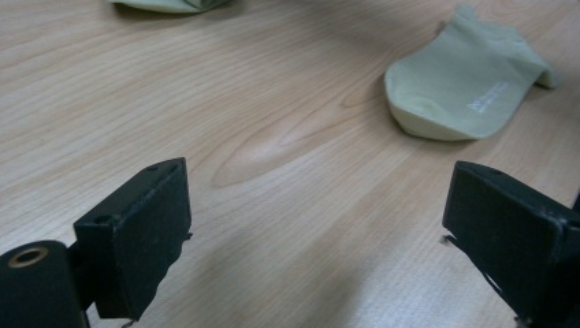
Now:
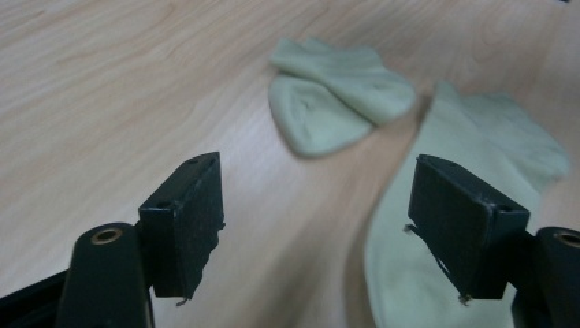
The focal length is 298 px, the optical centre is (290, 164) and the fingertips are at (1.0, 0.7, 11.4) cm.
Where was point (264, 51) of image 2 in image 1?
out of view
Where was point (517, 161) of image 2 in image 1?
[514, 63]
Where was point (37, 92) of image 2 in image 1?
out of view
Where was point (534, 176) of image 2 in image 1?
[526, 72]
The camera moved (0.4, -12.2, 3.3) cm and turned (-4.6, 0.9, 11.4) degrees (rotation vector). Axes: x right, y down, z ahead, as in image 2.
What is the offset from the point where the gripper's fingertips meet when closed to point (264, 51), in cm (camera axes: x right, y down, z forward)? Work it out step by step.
Match in image 1: out of view, so can't triangulate
Depth ≈ 22.4 cm
Right of the camera = (x − centre x) × depth ÷ focal length = (264 − 290) × 22.4 ÷ 298 = -2.0 cm
Down from the camera = (y − centre y) × depth ÷ focal length = (51 − 164) × 22.4 ÷ 298 = -8.5 cm
From the fingertips = (right, down, depth) − fingertips = (-2.0, -8.5, 22.4) − (1.0, 0.7, 11.4) = (-3.0, -9.2, 11.0) cm
Between the fingers? no
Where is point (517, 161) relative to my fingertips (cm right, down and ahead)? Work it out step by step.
Match in image 1: (514, 63)
Lens distortion: small
With the camera's turn undone = (514, 63) rotated by (4.6, -0.9, -11.4) degrees = (488, -7)
Disparity in y = -7 − 161 = -168 px
Pixels from centre = -7 − 164 = -171 px
Depth = (focal length × move down − pixels from centre × move ahead) ÷ disparity = (298 × (-12.2) − (-171) × 3.3) ÷ (-168) = (-3635.6 − (-564.3)) ÷ (-168) = -3071.3 ÷ (-168) = 18.3 cm
Right of the camera ≈ 14.1 cm
Down from the camera ≈ -0.2 cm
From the fingertips = (right, down, depth) − fingertips = (14.1, -0.2, 18.3) − (1.0, 0.7, 11.4) = (13.1, -0.9, 6.9) cm
Between the fingers? no
